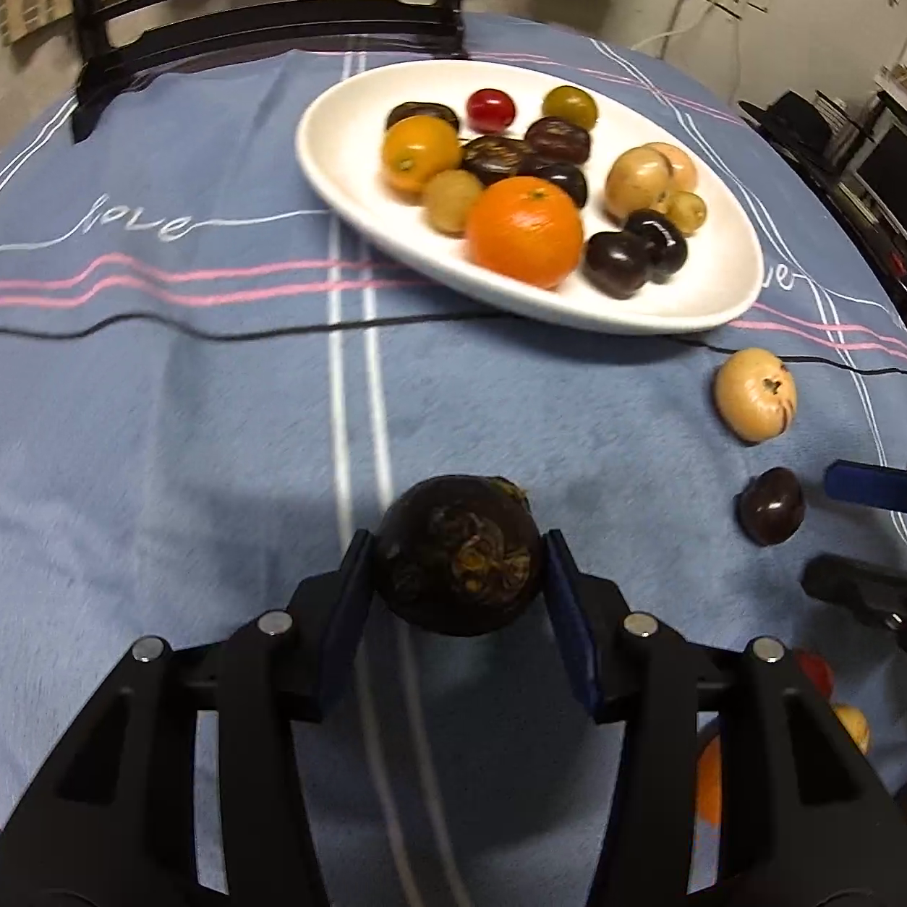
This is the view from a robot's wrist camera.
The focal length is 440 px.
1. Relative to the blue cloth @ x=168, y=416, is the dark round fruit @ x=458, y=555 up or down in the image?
Down.
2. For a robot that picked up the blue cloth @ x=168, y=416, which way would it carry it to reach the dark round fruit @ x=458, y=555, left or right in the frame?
Right.
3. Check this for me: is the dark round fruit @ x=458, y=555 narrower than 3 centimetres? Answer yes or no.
No.
